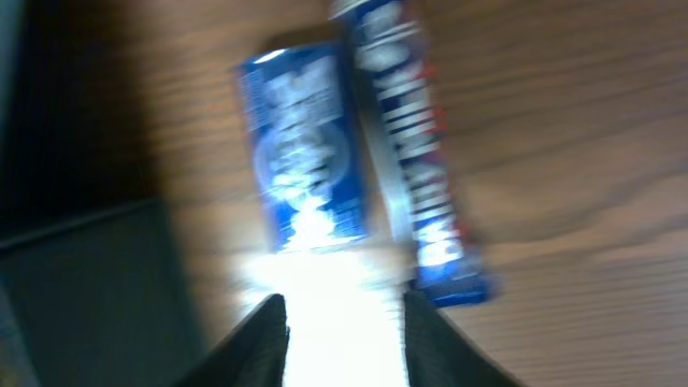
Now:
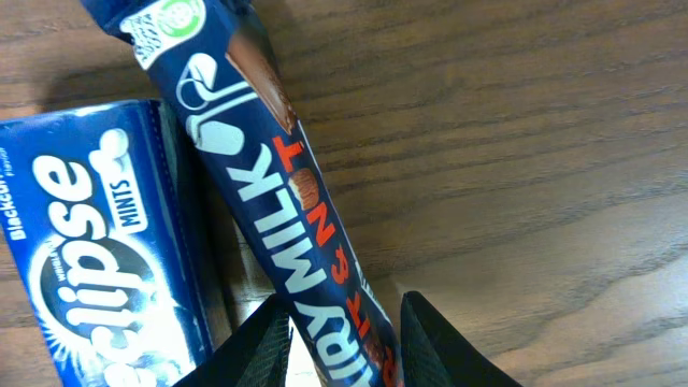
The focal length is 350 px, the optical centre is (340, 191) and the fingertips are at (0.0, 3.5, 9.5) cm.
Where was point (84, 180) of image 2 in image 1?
[304, 88]
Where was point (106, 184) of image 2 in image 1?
[316, 91]
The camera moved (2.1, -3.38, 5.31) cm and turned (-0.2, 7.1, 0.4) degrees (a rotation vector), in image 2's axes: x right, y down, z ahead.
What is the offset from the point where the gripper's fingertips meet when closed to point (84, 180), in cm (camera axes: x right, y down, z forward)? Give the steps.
In image 1: (304, 88)
Lens distortion: small
Corrected for the turn = (304, 88) rotated by (0.2, -7.1, -0.4) degrees = (259, 85)
Disparity in x = 259 − 84 = 175 px
Pixels from centre = 259 − 340 = -81 px
Depth = (focal length × move right − pixels from centre × move ahead) ÷ disparity = (350 × 2.1 − (-81) × 5.31) ÷ 175 = (735 − (-430.11)) ÷ 175 = 1165.11 ÷ 175 = 6.7 cm
Right of the camera = (x − centre x) × depth ÷ focal length = (84 − 340) × 6.7 ÷ 350 = -4.9 cm
Down from the camera = (y − centre y) × depth ÷ focal length = (180 − 191) × 6.7 ÷ 350 = -0.2 cm
Offset = (right, down, depth) − fingertips = (-4.9, -0.2, 6.7) − (0.0, 3.5, 9.5) = (-4.9, -3.7, -2.8) cm
Between the fingers? no
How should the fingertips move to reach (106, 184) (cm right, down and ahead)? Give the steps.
In image 1: (316, 91)
Lens distortion: small
Corrected for the turn = (316, 91) rotated by (0.2, -7.1, -0.4) degrees = (271, 88)
Disparity in x = 271 − 106 = 165 px
Pixels from centre = 271 − 340 = -69 px
Depth = (focal length × move right − pixels from centre × move ahead) ÷ disparity = (350 × 2.1 − (-69) × 5.31) ÷ 165 = (735 − (-366.39)) ÷ 165 = 1101.39 ÷ 165 = 6.7 cm
Right of the camera = (x − centre x) × depth ÷ focal length = (106 − 340) × 6.7 ÷ 350 = -4.5 cm
Down from the camera = (y − centre y) × depth ÷ focal length = (184 − 191) × 6.7 ÷ 350 = -0.1 cm
Offset = (right, down, depth) − fingertips = (-4.5, -0.1, 6.7) − (0.0, 3.5, 9.5) = (-4.5, -3.6, -2.8) cm
Between the fingers? no
